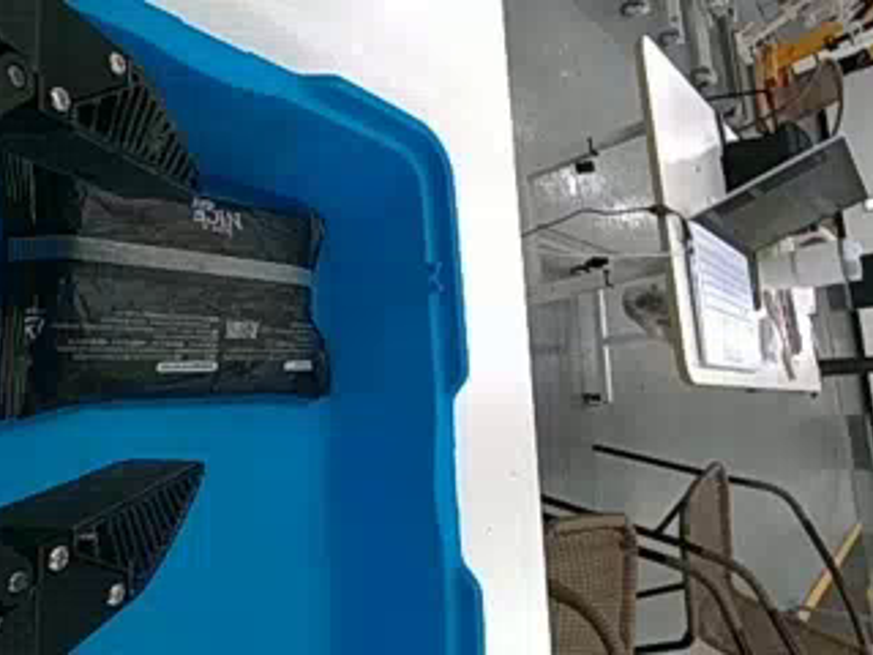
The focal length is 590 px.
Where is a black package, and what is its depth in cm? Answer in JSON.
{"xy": [151, 307], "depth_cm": 21.2}
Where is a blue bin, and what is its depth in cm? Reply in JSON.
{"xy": [312, 566], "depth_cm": 28.1}
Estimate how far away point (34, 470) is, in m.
0.20
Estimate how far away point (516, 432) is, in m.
0.43
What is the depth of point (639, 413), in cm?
253.1
